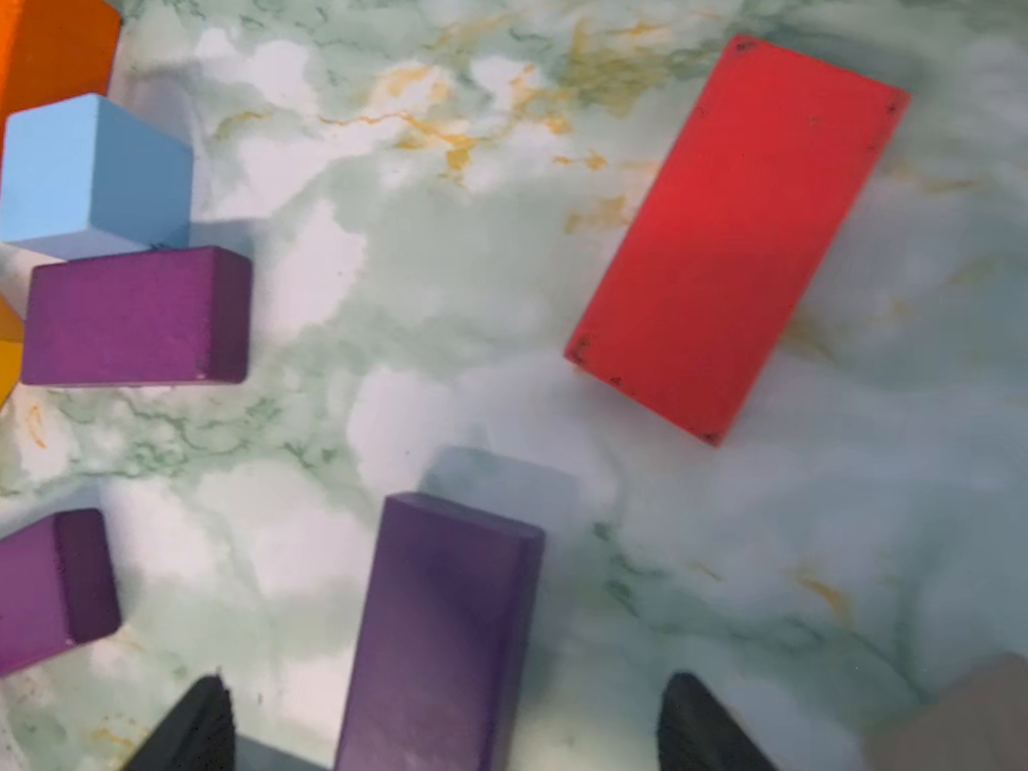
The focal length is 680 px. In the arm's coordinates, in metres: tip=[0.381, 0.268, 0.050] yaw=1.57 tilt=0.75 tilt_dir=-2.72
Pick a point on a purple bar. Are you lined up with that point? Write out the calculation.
Purple bar: pixel (431, 657)
Going straight down, the gripper lands at: (477, 672)
Offset right in the picture ≈ -0.009 m
Offset up in the picture ≈ 0.002 m
Picture right, in the arm's axes = (cos(yaw), sin(yaw)) = (cos(1.57), sin(1.57)) = (0.001, 1.000)
Picture up, in the arm's axes = (-sin(yaw), cos(yaw)) = (-1.000, 0.001)
Move = offset right × picture right + offset up × picture up = -0.009 × (0.001, 1.000) + 0.002 × (-1.000, 0.001) = (-0.002, -0.009) m
Goal = tip + move = (0.381, 0.268) + (-0.002, -0.009) = (0.379, 0.259) m
Length of the move = √((-0.002)² + (-0.009)²) = 0.009 m
Lined up (within 0.02 m)? 0.009 < 0.02, so yes
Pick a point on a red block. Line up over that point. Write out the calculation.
Red block: pixel (738, 238)
Going straight down, the gripper lands at: (477, 672)
Offset right in the picture ≈ 0.046 m
Offset up in the picture ≈ 0.067 m
Picture right, in the arm's axes = (cos(yaw), sin(yaw)) = (cos(1.57), sin(1.57)) = (0.001, 1.000)
Picture up, in the arm's axes = (-sin(yaw), cos(yaw)) = (-1.000, 0.001)
Move = offset right × picture right + offset up × picture up = 0.046 × (0.001, 1.000) + 0.067 × (-1.000, 0.001) = (-0.067, 0.046) m
Goal = tip + move = (0.381, 0.268) + (-0.067, 0.046) = (0.314, 0.314) m
Length of the move = √((-0.067)² + 0.046²) = 0.081 m
Lined up before the move (within 0.02 m)? 0.081 ≥ 0.02, so no
